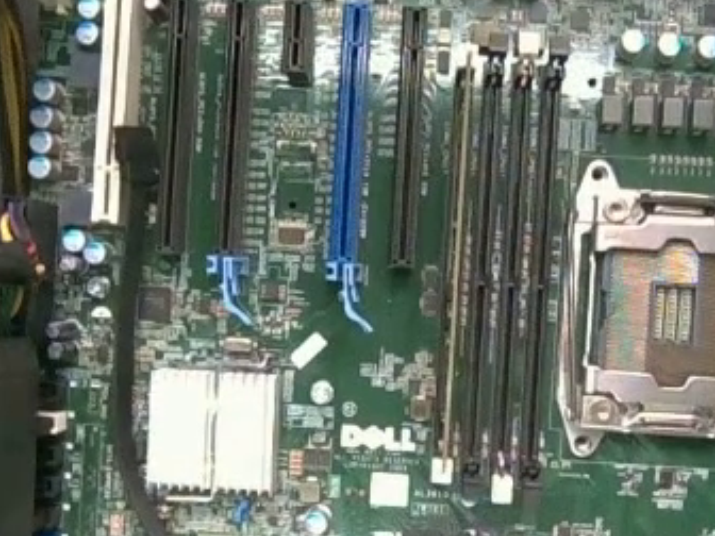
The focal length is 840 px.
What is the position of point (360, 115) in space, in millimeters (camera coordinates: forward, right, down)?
(294, 1, -53)

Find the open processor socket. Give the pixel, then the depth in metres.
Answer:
(673, 296), 0.287 metres

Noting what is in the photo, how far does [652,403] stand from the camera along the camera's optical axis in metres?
0.284

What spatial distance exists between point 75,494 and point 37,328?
0.205ft

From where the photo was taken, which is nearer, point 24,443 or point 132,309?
point 24,443

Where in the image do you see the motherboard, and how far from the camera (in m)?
(362, 328), 0.298 m

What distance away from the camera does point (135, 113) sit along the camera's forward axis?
0.993 feet

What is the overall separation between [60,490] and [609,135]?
23.3 centimetres

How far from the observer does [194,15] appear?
0.304 meters

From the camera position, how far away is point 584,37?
295 mm

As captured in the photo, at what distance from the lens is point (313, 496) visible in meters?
0.296

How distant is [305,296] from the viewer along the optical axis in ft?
0.986

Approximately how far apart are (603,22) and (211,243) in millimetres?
160

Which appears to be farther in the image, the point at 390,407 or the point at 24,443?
the point at 390,407

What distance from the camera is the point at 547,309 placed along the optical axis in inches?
11.40

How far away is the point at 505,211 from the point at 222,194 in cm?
9.9

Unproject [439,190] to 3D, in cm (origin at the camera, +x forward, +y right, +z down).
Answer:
(29.8, 2.9, -2.7)

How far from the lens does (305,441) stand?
0.981 ft

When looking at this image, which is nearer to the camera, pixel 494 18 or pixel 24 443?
pixel 24 443
